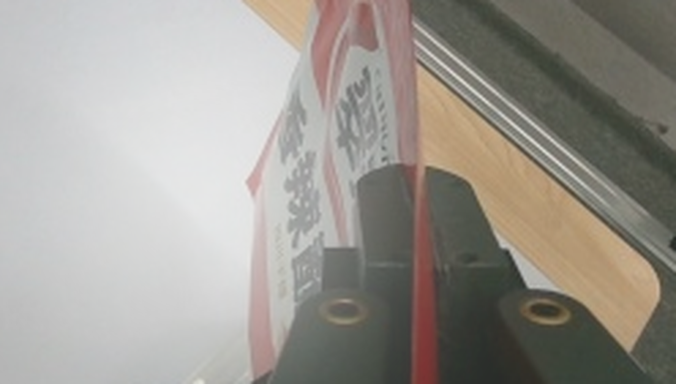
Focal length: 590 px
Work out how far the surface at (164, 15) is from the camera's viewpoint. 43.5 cm
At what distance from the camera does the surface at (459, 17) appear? 138.0 cm
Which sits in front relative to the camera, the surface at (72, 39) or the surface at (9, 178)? The surface at (9, 178)
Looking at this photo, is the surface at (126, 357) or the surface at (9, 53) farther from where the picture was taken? The surface at (9, 53)
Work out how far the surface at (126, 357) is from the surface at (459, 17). 123.5 cm
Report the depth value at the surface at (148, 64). 41.3 cm
